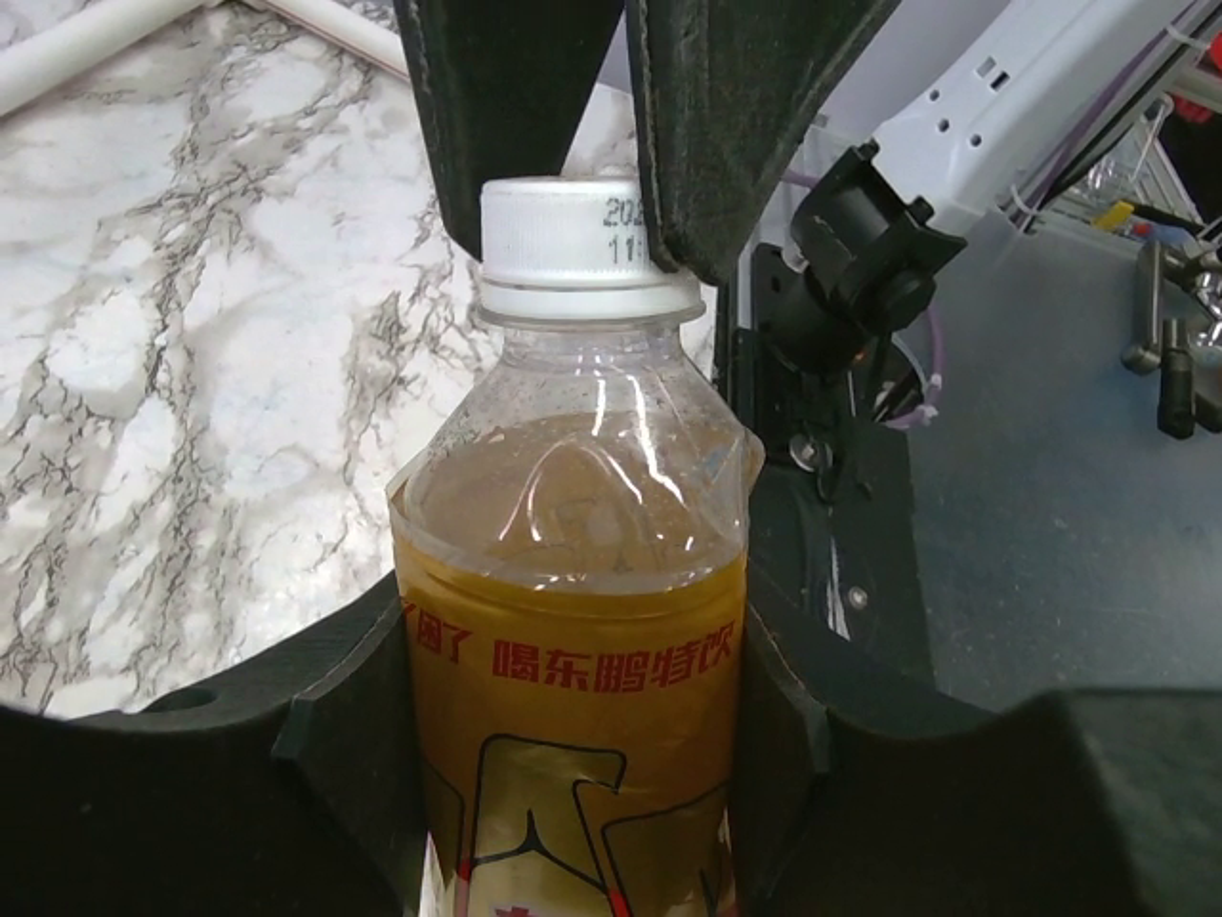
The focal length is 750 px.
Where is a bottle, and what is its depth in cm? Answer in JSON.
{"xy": [569, 514], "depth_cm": 9.2}
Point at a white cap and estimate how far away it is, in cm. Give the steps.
Location: (566, 247)
Opposite edges: (591, 178), (591, 319)
Size in pixels = 319 - 178 = 141 px
Physical size: about 1.7 cm
Depth = focal length * physical size / size in pixels = 750 * 1.7 / 141 = 9.0 cm
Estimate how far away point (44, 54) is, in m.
0.439
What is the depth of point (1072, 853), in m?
0.039
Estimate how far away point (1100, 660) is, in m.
0.473
